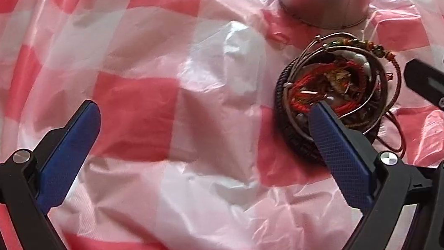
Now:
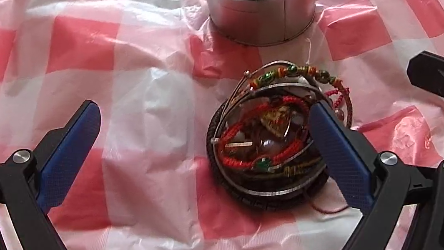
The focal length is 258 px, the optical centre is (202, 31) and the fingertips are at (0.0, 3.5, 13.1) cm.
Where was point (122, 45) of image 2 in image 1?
out of view
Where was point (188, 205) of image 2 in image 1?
[251, 146]
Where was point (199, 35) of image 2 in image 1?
[269, 10]
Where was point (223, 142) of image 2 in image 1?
[295, 87]
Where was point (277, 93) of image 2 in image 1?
[342, 57]
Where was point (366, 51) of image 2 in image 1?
[408, 49]
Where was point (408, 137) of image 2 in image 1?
[437, 126]
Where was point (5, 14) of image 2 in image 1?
out of view
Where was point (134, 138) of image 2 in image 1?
[212, 75]
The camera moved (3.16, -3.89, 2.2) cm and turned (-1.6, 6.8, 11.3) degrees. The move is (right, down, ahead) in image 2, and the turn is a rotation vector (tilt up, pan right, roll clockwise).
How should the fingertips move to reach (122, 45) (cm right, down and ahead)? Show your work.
In image 1: out of view, so can't triangulate
Estimated depth ~ 17.9 cm
Right of the camera ~ -5.8 cm
Down from the camera ~ 1.0 cm
From the fingertips = (right, down, depth) - fingertips = (-5.8, 1.0, 17.9) - (0.0, 3.5, 13.1) = (-5.8, -2.5, 4.8) cm
Is that point where the fingertips would close? no
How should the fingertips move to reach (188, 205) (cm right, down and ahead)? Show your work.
In image 1: (251, 146)
Lens distortion: too large to triangulate
Estimated depth ~ 12.0 cm
Right of the camera ~ -0.8 cm
Down from the camera ~ 9.7 cm
From the fingertips = (right, down, depth) - fingertips = (-0.8, 9.7, 12.0) - (0.0, 3.5, 13.1) = (-0.8, 6.2, -1.1) cm
Is that point where the fingertips would close? no
